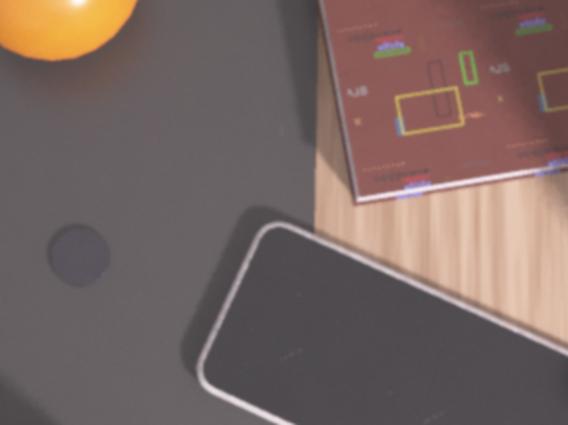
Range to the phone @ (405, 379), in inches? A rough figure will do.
Maybe 22in.

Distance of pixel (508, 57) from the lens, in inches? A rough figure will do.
Depth: 22in.

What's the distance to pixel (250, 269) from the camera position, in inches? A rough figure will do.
The depth is 22in.

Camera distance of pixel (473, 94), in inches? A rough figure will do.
Around 22in.

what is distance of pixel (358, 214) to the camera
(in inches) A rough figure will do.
22in from the camera.

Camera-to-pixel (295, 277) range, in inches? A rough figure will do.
About 22in.

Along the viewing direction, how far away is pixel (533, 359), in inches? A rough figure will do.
It's roughly 22in from the lens.

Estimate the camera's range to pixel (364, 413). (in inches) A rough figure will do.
Roughly 21in from the viewpoint.

